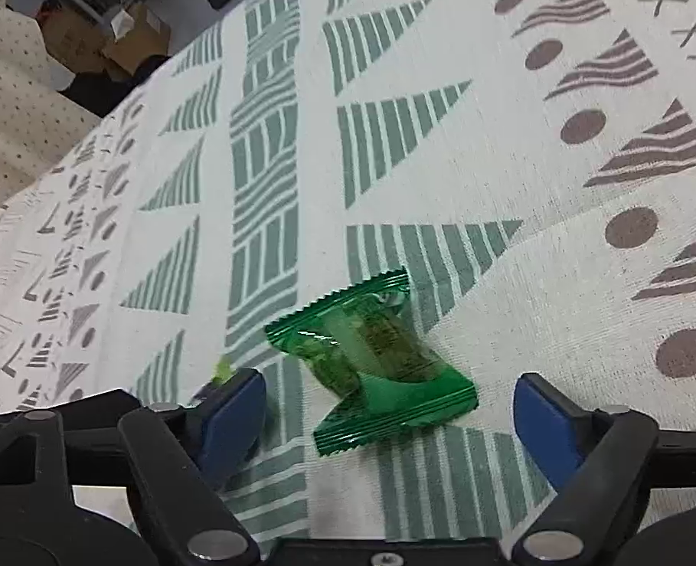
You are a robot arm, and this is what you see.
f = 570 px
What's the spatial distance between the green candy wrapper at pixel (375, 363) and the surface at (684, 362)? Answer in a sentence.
I get 93 mm.
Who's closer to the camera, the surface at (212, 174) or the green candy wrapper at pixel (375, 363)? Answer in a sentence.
The green candy wrapper at pixel (375, 363) is nearer the lens.
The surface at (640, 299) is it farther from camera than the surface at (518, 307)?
No.
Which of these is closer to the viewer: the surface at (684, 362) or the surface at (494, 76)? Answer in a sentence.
That's the surface at (684, 362).
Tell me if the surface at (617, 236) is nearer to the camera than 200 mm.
Yes.
